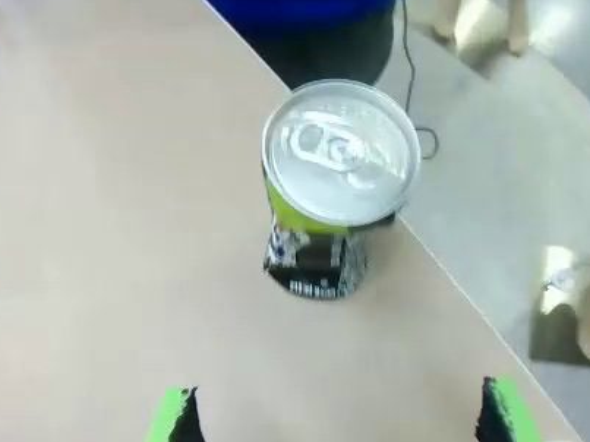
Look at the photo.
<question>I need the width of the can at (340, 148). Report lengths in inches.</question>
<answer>1.7 in.</answer>
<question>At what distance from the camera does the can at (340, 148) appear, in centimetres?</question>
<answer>16.5 cm.</answer>
